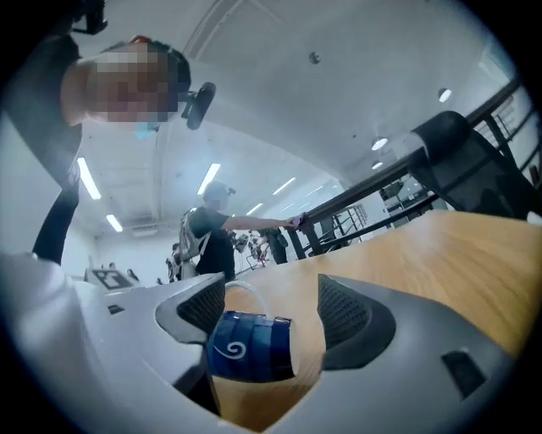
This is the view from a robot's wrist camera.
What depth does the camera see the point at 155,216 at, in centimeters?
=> 393.9 cm
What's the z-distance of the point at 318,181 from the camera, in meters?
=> 5.112 m
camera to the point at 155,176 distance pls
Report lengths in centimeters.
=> 255.7 cm
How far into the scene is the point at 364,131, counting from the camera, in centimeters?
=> 310.4 cm
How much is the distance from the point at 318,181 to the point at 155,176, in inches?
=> 220.3 in
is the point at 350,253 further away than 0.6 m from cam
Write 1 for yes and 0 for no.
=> 0
